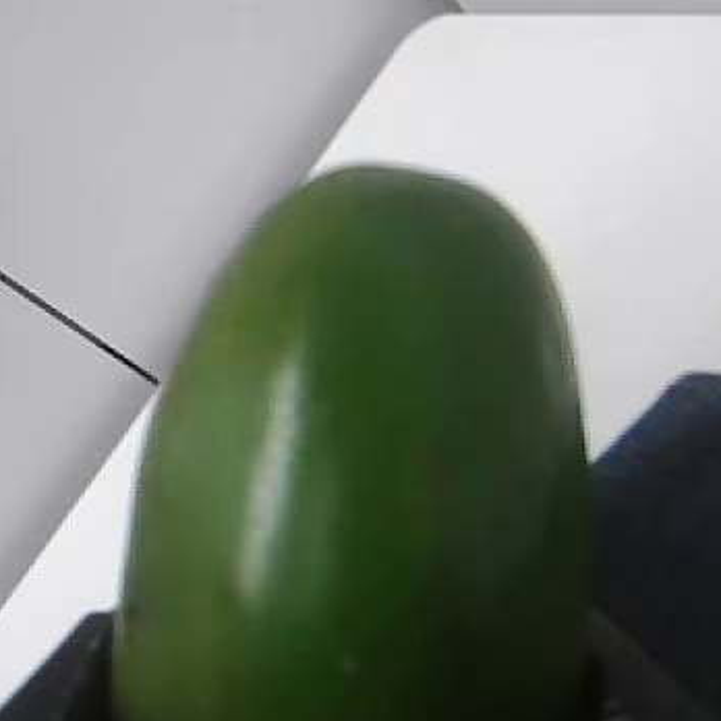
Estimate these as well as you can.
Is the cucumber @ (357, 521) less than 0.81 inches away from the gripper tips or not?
No.
